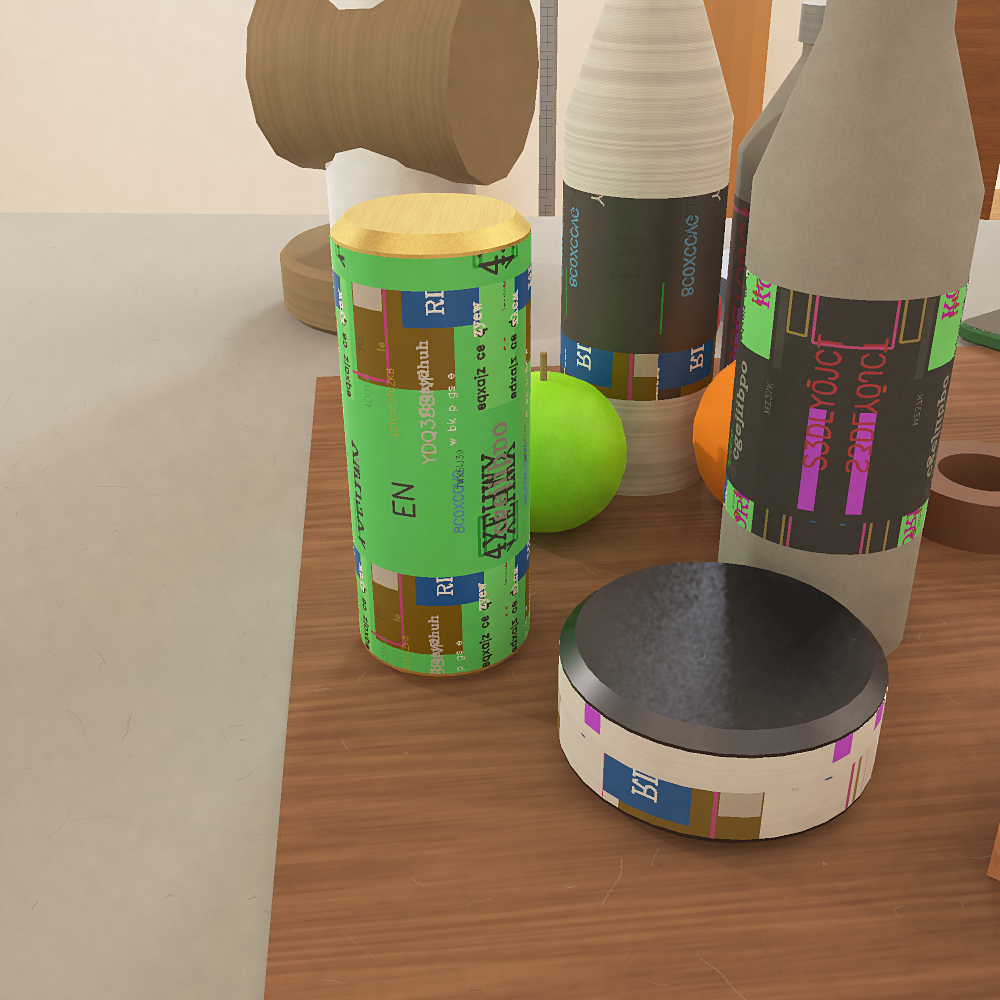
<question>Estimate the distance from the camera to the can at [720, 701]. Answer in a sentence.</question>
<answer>Its depth is about 278 millimetres.</answer>
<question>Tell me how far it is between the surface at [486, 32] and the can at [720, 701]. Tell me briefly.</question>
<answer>Straight line: 410 millimetres.</answer>
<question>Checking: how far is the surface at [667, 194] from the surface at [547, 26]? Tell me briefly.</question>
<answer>Just about 2341 millimetres.</answer>
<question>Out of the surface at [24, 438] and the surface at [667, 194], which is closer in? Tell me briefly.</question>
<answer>The surface at [667, 194].</answer>
